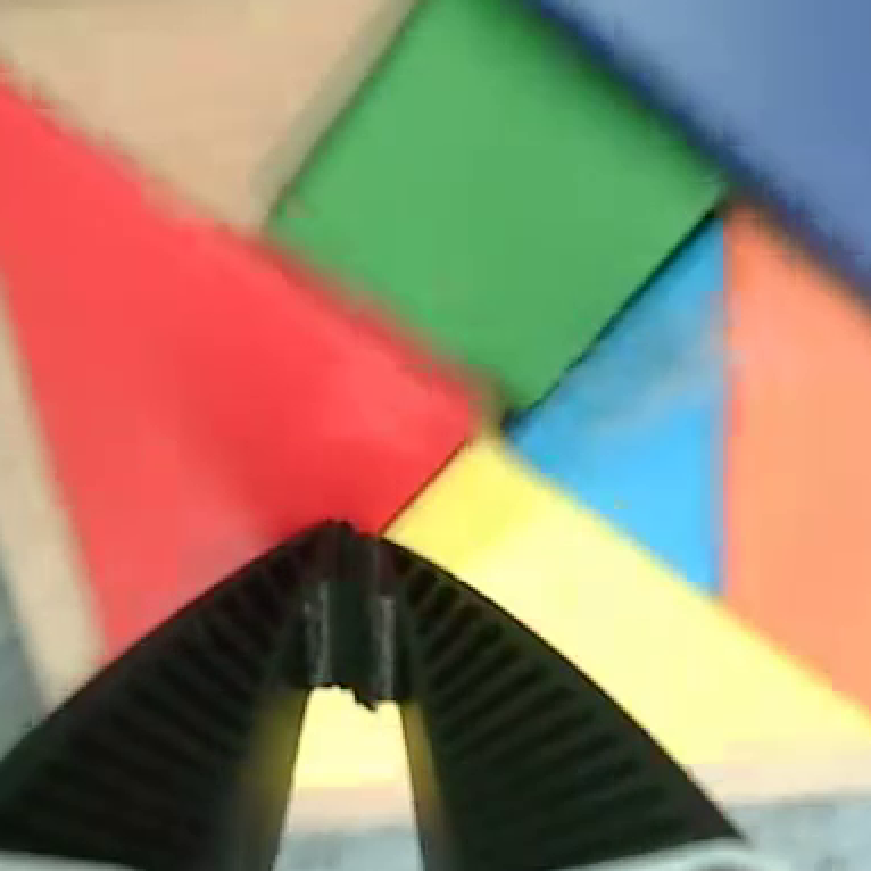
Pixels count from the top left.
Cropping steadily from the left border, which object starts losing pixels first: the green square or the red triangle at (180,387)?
The red triangle.
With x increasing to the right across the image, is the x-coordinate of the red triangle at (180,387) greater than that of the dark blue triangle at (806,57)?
No.
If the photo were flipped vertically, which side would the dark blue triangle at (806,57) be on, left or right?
Right.
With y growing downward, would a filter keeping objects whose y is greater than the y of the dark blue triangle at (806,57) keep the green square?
Yes.
